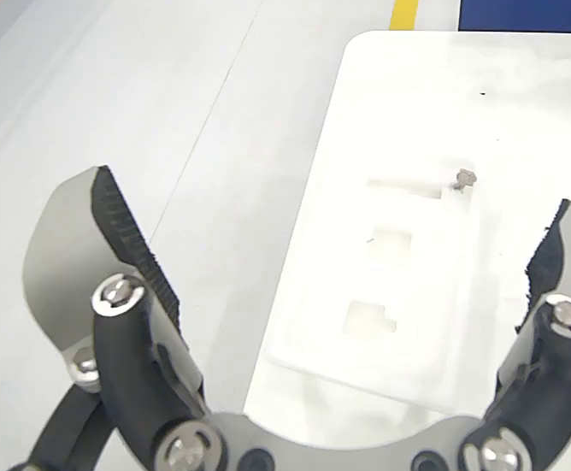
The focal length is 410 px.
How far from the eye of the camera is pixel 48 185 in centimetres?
159.8

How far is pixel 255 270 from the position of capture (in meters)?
1.231

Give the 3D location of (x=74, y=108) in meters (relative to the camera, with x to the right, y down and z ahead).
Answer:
(-0.876, -0.529, 1.758)

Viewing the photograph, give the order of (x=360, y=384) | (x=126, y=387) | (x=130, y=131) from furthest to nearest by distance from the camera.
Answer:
(x=130, y=131) → (x=360, y=384) → (x=126, y=387)

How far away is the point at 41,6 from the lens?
88.28 inches

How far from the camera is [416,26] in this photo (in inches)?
58.00

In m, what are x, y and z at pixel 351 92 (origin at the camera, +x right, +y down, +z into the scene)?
(0.105, -0.230, 0.636)

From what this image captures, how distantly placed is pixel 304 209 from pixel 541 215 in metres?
0.299

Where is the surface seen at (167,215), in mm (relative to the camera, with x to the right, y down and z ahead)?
(-378, -66, 1392)

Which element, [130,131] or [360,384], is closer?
[360,384]

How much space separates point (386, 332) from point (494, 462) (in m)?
0.390

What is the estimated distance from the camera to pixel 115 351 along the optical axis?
0.082 m

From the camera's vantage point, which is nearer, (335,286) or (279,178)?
(335,286)

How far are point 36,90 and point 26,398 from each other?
133.1cm

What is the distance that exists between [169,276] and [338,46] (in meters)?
1.041

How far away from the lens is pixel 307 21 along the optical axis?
1631 millimetres

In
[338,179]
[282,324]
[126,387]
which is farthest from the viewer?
[338,179]

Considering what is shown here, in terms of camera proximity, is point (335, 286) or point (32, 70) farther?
point (32, 70)

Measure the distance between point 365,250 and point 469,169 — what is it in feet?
0.545

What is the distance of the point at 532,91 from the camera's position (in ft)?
1.795

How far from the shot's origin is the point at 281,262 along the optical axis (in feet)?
3.990

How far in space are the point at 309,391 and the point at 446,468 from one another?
422 mm

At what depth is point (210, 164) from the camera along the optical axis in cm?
143.8
